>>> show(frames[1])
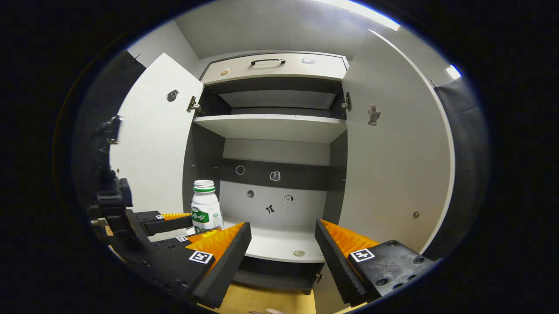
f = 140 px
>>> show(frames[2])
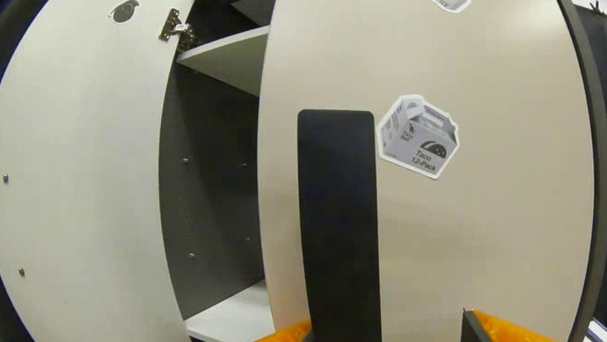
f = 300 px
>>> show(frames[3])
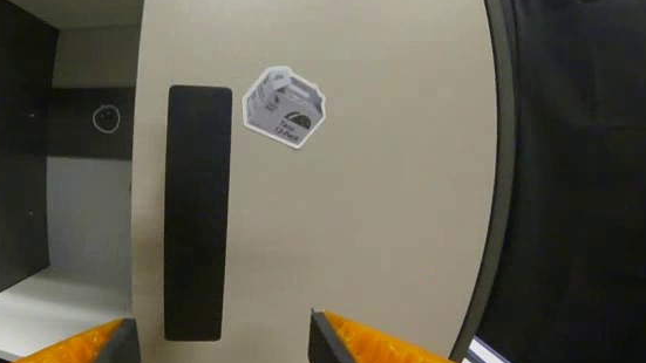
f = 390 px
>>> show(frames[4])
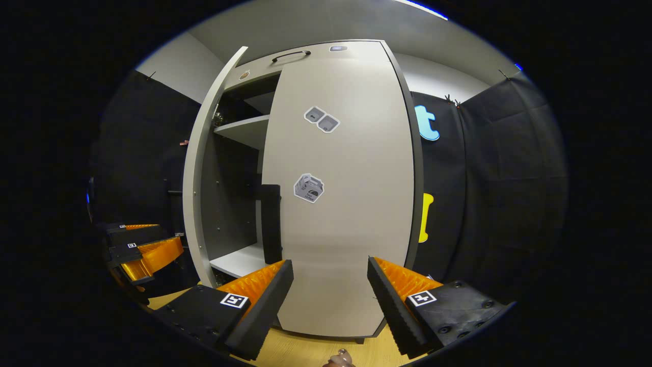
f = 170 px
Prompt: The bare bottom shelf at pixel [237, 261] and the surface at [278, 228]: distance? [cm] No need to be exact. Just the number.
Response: 35

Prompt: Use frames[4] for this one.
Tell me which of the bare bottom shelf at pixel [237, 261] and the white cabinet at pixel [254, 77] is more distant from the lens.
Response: bare bottom shelf

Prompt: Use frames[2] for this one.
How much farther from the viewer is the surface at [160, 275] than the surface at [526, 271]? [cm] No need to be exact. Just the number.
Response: 19

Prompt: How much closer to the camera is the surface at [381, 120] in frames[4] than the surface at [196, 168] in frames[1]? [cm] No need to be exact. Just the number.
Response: 21

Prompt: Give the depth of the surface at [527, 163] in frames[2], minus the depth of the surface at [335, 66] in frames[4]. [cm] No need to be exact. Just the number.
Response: -9

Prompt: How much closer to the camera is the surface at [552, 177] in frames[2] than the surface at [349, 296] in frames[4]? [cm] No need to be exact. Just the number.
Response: 8

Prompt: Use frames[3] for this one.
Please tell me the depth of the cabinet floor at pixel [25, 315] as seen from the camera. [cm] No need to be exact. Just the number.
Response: 31

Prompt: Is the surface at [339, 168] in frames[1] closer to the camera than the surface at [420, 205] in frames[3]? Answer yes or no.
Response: No.

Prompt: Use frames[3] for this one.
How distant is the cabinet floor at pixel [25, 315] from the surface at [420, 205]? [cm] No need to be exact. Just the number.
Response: 43

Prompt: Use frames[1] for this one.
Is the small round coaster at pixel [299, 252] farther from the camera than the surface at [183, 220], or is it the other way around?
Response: small round coaster at pixel [299, 252]

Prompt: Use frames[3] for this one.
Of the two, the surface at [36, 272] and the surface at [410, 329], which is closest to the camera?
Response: surface at [410, 329]

